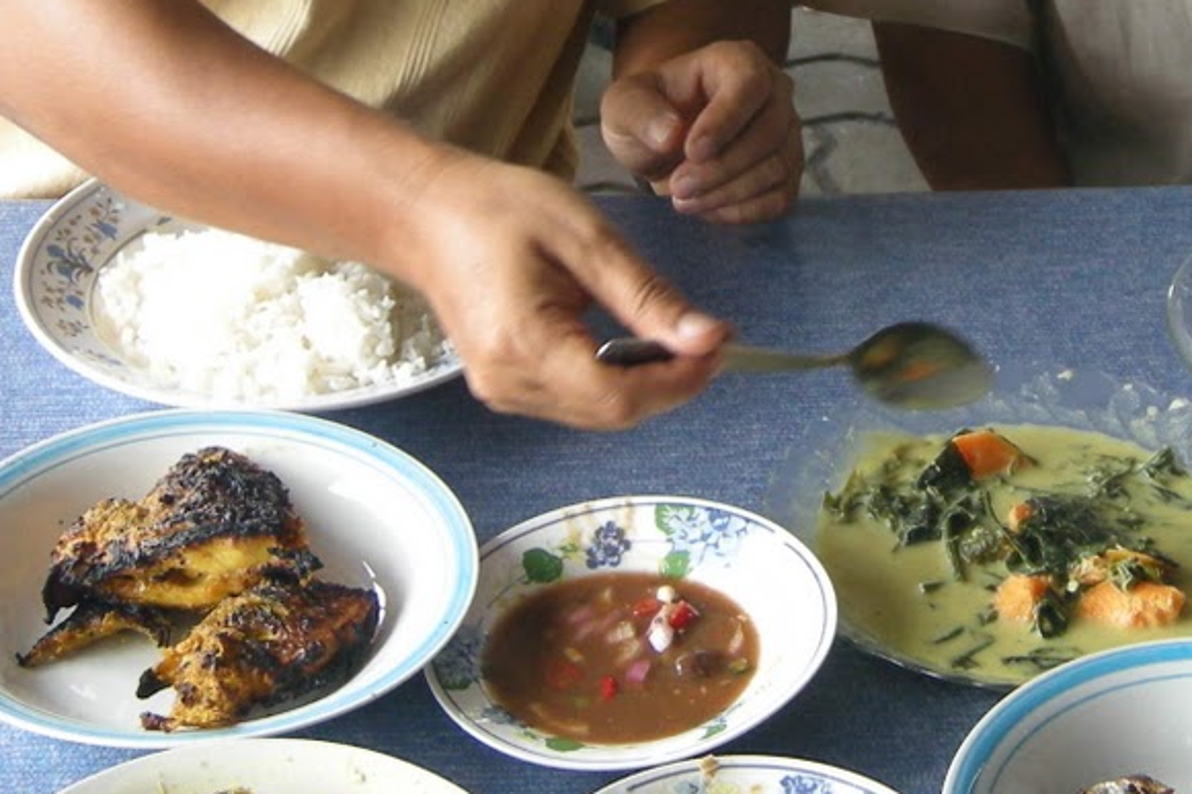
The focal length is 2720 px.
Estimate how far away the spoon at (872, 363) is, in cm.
156.0
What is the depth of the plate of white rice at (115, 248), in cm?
152.7
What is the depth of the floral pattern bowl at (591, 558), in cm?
137.4
